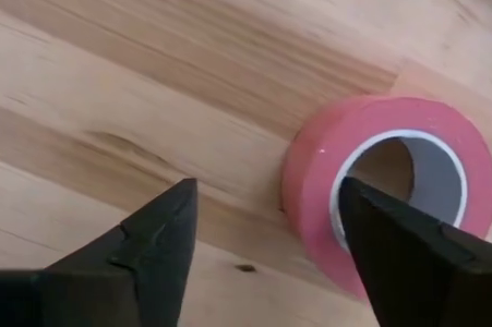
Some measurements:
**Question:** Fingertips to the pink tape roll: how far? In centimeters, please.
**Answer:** The gap is 5 cm.

